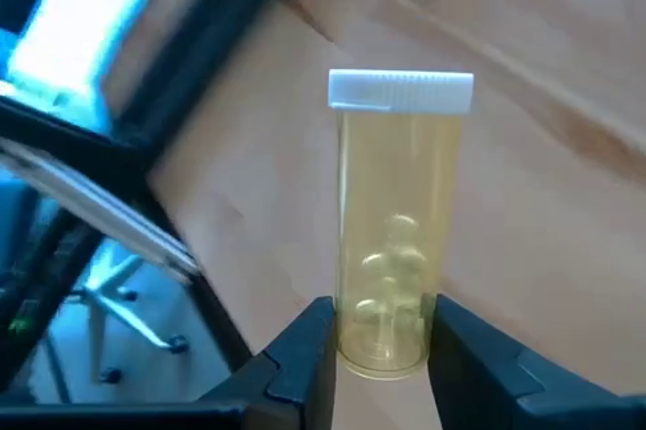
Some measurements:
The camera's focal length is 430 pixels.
What is the true length of the white cap, not its size in pixels in meters? -> 0.028m
Camera-to-white cap range in meters? -> 0.083m
Say the depth of the yellow bottle. In meters, please. -> 0.082m
